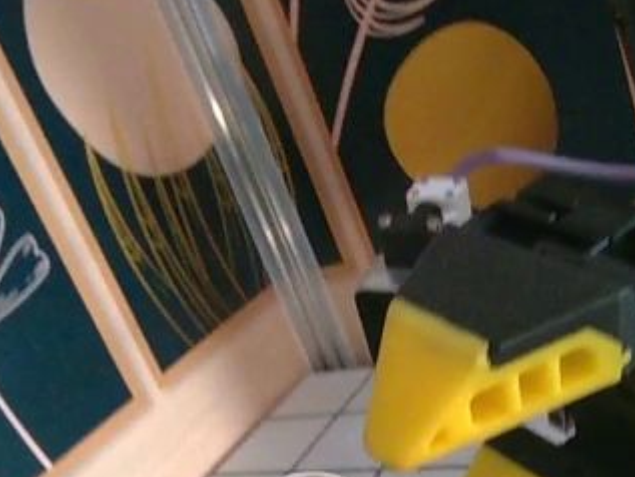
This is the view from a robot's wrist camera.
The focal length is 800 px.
Q: Camera-to-spot at pixel 151,387 range? [m]
A: 0.750 meters
Q: how far apart the spot at pixel 161,281 and the spot at pixel 509,419
[m]
A: 0.638 meters
Q: Along the viewing direction, how far away is the spot at pixel 509,419? [m]
A: 0.184 meters
